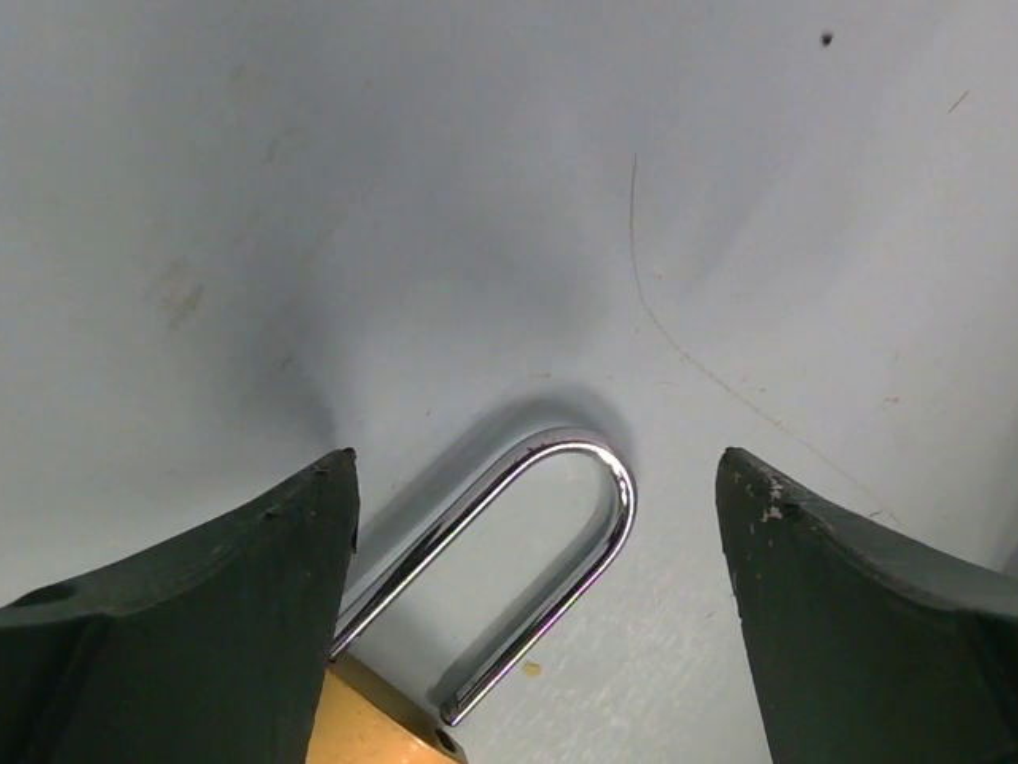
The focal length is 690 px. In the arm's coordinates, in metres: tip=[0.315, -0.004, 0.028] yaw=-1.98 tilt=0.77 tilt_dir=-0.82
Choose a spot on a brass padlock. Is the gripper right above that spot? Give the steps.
Brass padlock: at (373, 728)
Spot straight below the gripper: (504, 445)
Gap right in the picture ≈ -0.036 m
Gap up in the picture ≈ -0.063 m
Picture right, in the arm's axes = (cos(yaw), sin(yaw)) = (cos(-1.98), sin(-1.98)) = (-0.398, -0.917)
Picture up, in the arm's axes = (-sin(yaw), cos(yaw)) = (0.917, -0.398)
Move = gap right × picture right + gap up × picture up = -0.036 × (-0.398, -0.917) + (-0.063) × (0.917, -0.398) = (-0.043, 0.058) m
New position = tip + move = (0.315, -0.004) + (-0.043, 0.058) = (0.272, 0.054) m
Length of the move = √((-0.043)² + 0.058²) = 0.072 m
Lined up (within 0.02 m)? 0.072 ≥ 0.02, so no
